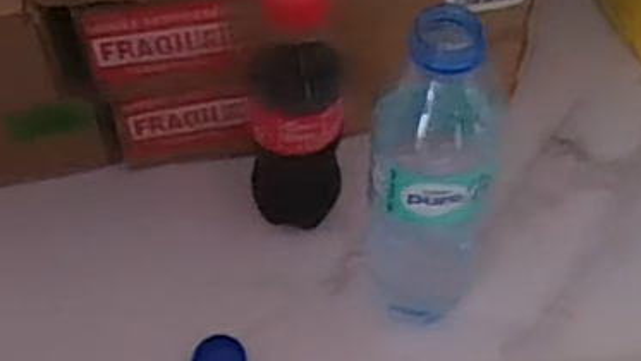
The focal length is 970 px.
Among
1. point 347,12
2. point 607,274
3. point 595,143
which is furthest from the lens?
point 595,143

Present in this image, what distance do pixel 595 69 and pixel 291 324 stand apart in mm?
297

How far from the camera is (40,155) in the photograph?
2.130 feet

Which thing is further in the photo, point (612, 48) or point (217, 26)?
point (612, 48)

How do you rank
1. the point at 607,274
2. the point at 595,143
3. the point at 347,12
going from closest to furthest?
1. the point at 347,12
2. the point at 607,274
3. the point at 595,143

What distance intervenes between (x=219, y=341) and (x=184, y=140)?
0.142 meters

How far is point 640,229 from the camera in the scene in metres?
0.629

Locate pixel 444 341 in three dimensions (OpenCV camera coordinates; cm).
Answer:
(7.5, 9.7, 58.3)

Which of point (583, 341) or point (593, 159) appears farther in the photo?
point (593, 159)

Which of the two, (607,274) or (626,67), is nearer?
(607,274)

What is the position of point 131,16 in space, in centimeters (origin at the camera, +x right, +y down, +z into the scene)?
(-10.7, -9.3, 55.1)

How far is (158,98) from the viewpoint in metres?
0.608

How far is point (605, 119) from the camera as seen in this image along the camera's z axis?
26.88 inches

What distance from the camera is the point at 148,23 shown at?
55.6cm

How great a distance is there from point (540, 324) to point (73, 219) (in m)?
0.334

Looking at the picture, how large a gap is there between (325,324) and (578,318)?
0.155 m

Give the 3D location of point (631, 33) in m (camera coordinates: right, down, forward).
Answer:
(0.228, -0.108, 0.709)

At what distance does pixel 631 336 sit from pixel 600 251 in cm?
6.0

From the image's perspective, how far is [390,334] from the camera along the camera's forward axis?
23.09 inches

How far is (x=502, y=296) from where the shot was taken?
1.959ft

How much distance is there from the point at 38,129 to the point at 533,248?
12.87 inches

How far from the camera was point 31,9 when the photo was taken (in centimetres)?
53.9

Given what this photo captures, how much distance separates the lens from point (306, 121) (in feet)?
1.732
